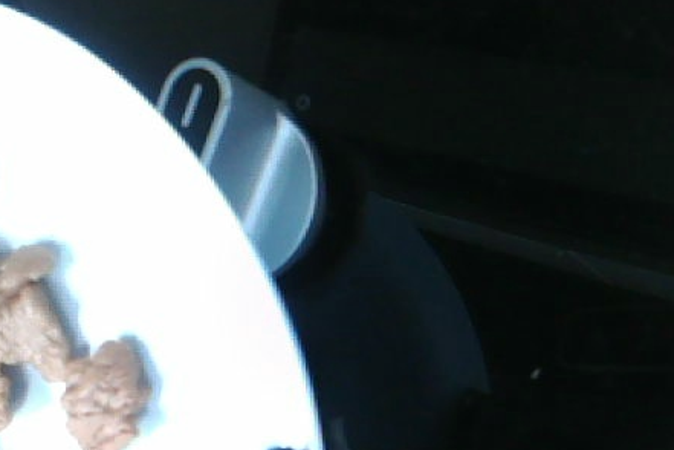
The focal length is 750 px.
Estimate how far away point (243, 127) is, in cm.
14.9
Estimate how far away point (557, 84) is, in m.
0.155
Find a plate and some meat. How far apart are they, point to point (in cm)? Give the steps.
Plate: at (90, 172), depth ~ 14.1 cm
Meat: at (104, 398), depth ~ 14.6 cm
Offset across the image ~ 4.3 cm
Depth offset = 14.6 - 14.1 = 0.5 cm
Distance = sqrt(offset across the image**2 + depth offset**2) = sqrt(4.3**2 + 0.5**2) = 4.3 cm
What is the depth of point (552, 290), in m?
0.152
